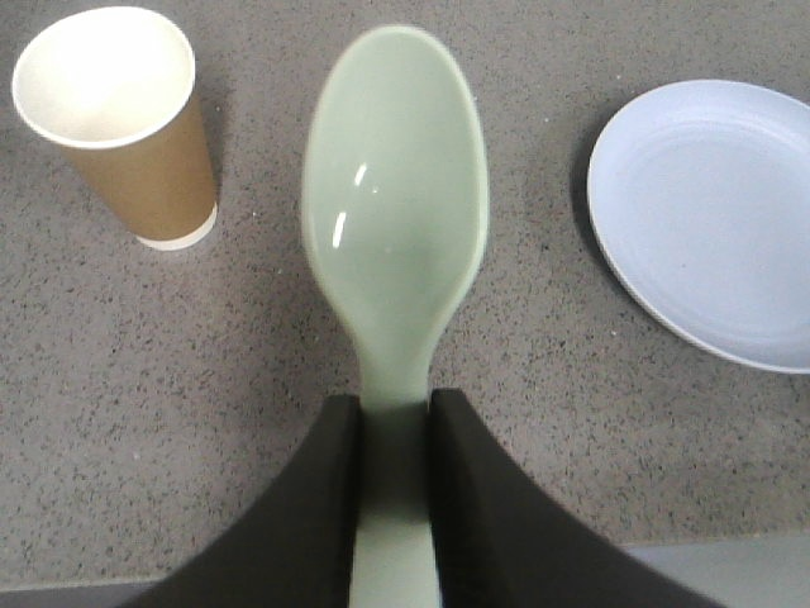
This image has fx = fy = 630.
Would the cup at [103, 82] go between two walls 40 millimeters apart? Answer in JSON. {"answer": false}
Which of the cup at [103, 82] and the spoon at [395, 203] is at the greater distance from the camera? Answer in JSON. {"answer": "cup"}
